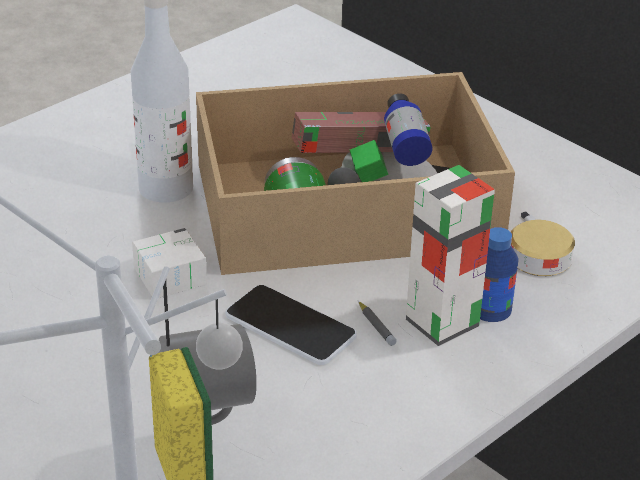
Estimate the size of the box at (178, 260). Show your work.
Actual size ≈ 8.9 cm
Opposite edges: (137, 271), (203, 254)
Size in pixels = √((203 - 137)² + (271 - 254)²) = 68 px
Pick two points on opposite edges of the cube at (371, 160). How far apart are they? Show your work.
Actual size ≈ 3.9 cm
Opposite edges: (355, 167), (382, 156)
Size in pixels = √((382 - 355)² + (167 - 156)²) = 29 px
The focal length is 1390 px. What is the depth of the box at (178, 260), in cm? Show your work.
Depth = focal length × actual size / size in pixels = 1390 × 8.9 / 68 = 181.9 cm
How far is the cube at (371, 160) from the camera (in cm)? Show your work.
Depth = focal length × actual size / size in pixels = 1390 × 3.9 / 29 = 186.9 cm
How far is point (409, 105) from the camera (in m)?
1.873
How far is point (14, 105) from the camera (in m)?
3.821
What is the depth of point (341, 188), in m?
1.739
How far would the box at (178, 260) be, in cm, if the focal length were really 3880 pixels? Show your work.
Depth = focal length × actual size / size in pixels = 3880 × 8.9 / 68 = 507.8 cm
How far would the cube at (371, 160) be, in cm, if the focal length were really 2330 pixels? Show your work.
Depth = focal length × actual size / size in pixels = 2330 × 3.9 / 29 = 313.3 cm
